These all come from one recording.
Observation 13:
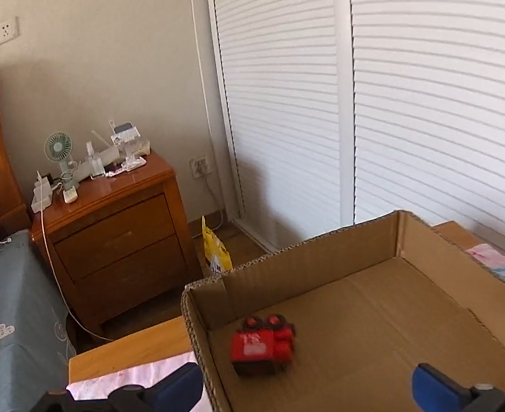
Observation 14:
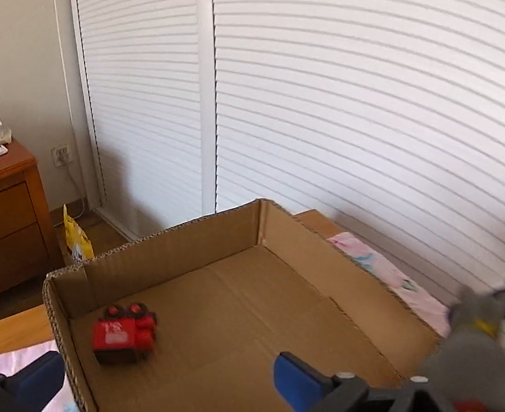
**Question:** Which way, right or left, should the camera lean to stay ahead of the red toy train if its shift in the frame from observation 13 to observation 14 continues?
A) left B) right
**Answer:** A)

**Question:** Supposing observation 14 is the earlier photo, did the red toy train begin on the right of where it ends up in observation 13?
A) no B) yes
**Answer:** A)

